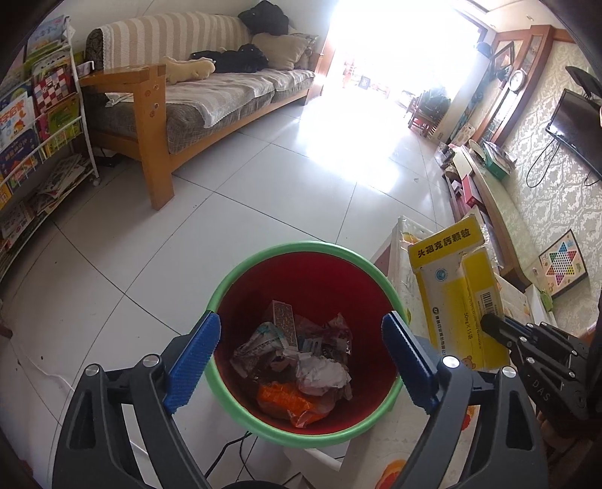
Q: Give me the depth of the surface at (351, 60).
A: about 275.7 cm
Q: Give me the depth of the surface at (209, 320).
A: about 10.1 cm
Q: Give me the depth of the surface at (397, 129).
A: about 237.2 cm
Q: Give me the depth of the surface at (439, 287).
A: about 17.1 cm
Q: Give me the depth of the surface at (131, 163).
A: about 95.4 cm
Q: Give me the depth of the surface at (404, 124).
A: about 269.8 cm
